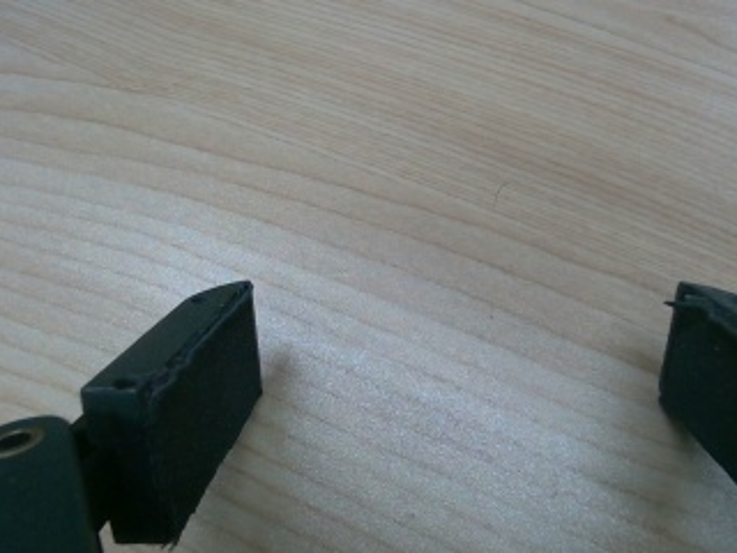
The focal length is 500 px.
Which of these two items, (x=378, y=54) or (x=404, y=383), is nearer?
(x=404, y=383)

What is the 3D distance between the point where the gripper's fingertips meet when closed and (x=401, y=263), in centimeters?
1.7

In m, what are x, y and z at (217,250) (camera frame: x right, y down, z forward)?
(-0.036, -0.006, 0.123)

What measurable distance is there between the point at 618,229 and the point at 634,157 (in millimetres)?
24

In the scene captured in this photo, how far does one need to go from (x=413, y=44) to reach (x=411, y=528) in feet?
0.432

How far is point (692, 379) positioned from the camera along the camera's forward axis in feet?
0.251

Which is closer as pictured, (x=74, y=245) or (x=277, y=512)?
(x=277, y=512)

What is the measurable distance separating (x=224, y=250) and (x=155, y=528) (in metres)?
0.069

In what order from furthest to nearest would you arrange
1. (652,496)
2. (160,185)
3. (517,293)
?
1. (160,185)
2. (517,293)
3. (652,496)

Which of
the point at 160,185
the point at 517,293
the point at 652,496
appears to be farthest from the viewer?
the point at 160,185

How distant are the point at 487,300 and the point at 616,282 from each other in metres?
0.030

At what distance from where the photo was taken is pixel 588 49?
0.145 m

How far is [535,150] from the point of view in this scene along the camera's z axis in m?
0.129

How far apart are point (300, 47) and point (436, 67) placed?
0.139ft

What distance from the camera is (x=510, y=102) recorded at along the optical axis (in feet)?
0.451

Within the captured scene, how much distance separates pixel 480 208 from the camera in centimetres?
12.2

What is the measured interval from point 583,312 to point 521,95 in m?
0.067

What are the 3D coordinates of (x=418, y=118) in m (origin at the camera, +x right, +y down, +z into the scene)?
(0.014, -0.044, 0.137)

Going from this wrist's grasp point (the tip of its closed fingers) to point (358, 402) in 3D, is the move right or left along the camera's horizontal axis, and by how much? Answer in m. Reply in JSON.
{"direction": "left", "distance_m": 0.021}

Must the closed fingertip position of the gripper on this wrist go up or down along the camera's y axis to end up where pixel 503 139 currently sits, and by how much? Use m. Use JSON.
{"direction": "up", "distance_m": 0.045}

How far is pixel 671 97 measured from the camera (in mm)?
134

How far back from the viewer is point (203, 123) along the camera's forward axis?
14.3 centimetres

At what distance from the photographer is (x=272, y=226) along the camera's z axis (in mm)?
125

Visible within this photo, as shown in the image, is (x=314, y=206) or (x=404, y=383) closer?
(x=404, y=383)

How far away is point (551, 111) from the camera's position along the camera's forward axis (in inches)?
5.30

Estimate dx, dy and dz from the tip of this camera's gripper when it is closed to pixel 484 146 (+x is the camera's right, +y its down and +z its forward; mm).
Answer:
(12, -43, 20)

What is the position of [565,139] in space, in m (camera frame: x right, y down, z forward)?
(0.053, -0.037, 0.130)
